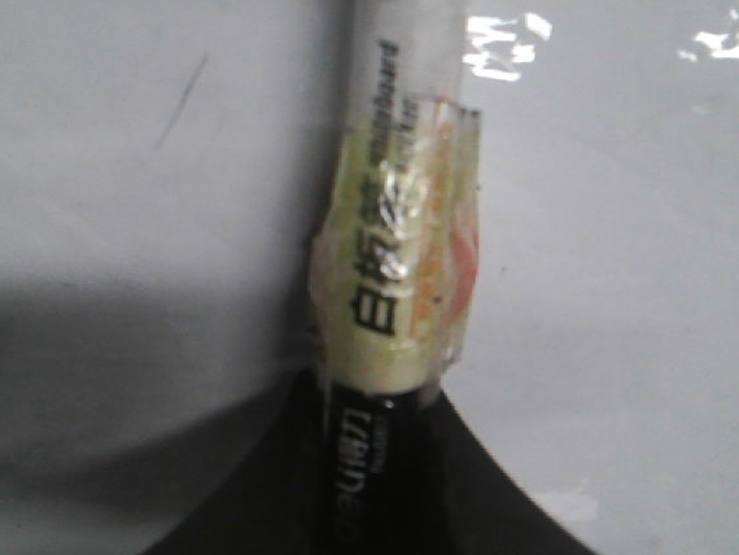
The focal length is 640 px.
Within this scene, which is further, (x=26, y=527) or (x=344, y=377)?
(x=26, y=527)

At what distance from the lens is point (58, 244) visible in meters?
0.100

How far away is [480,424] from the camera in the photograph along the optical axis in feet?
0.416

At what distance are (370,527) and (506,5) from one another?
0.078 metres

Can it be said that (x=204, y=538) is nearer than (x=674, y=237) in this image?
Yes

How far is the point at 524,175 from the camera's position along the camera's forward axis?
107 millimetres

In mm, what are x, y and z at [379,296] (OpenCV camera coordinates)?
(1, 2, 84)

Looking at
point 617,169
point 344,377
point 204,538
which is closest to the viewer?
point 204,538

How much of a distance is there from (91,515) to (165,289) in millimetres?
48

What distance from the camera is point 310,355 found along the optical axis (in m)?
0.116

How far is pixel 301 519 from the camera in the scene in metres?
0.072

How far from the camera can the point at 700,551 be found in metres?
0.154

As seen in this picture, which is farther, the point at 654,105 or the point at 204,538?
the point at 654,105

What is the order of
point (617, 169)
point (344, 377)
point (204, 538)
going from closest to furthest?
point (204, 538) → point (344, 377) → point (617, 169)

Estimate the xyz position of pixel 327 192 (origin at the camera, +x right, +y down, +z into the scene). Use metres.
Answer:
(-0.007, -0.014, 0.105)

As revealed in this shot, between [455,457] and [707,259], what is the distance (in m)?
0.066

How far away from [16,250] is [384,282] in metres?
0.059

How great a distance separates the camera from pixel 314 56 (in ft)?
0.310

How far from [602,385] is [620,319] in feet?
0.048

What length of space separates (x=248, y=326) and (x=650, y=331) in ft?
0.248

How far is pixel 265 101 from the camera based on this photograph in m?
0.096

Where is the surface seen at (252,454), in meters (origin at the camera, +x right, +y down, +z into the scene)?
(-0.015, 0.023, 0.086)

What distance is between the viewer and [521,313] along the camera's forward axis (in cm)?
11.7
